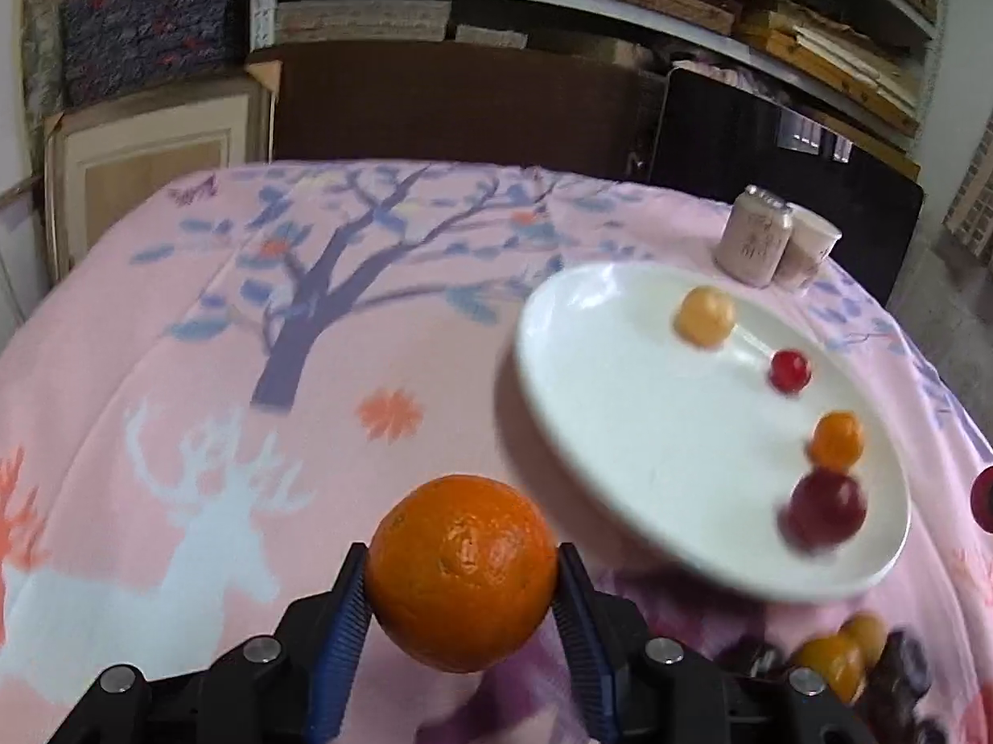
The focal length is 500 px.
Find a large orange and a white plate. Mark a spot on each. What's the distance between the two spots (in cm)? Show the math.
Large orange: at (461, 567), depth ≈ 9.6 cm
White plate: at (680, 437), depth ≈ 24.6 cm
Offset in the image plane ≈ 12.0 cm
Depth offset = 24.6 − 9.6 = 15.0 cm
Straight-line distance = √(offset in the image plane² + depth offset²) = √(12.0² + 15.0²) = 19.2 cm
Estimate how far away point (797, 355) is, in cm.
27.7
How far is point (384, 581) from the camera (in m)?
0.101
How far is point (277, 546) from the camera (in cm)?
18.6
